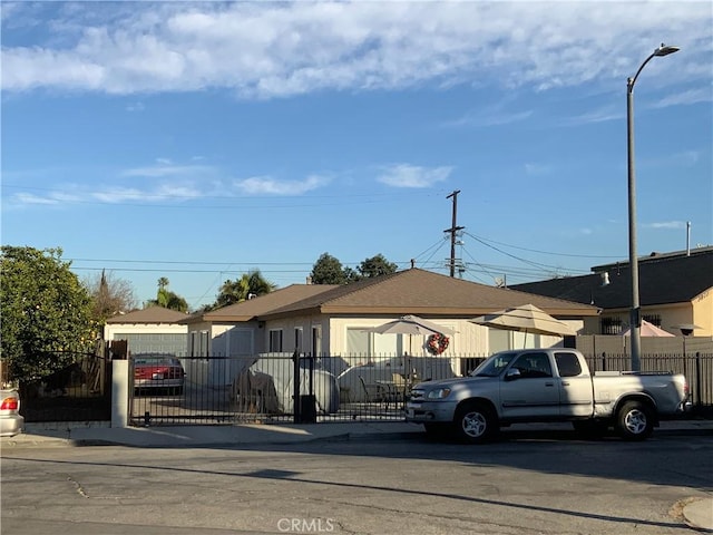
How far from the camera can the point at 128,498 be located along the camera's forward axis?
9477 millimetres

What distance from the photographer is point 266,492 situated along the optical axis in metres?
9.96

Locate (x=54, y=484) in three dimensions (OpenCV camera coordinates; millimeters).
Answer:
(-4005, 2869, 10484)

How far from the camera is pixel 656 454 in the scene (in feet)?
45.3

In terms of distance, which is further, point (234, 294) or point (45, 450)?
point (234, 294)

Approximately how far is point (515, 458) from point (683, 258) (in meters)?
25.1

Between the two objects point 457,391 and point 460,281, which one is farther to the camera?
point 460,281

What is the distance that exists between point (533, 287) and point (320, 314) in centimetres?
2390

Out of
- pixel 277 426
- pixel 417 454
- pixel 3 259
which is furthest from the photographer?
pixel 3 259

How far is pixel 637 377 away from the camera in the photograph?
16.0m

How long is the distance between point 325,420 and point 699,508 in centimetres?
1064

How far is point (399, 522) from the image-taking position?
835cm

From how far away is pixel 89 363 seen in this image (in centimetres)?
2456

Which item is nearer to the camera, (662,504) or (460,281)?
(662,504)

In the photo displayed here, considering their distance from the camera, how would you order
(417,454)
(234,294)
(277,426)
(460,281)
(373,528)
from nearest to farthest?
(373,528) → (417,454) → (277,426) → (460,281) → (234,294)

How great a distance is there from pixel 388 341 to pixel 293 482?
14761 millimetres

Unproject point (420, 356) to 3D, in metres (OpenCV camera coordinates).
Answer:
(2.05, 2.83, 25.31)

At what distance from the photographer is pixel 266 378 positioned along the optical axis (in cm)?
2006

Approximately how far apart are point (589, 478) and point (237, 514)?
5184 millimetres

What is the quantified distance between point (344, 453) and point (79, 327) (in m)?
10.6

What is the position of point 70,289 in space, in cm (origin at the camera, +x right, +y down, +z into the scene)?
(-771, 59, 2136)

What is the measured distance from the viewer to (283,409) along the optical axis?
1964cm

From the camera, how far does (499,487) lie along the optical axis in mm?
10375
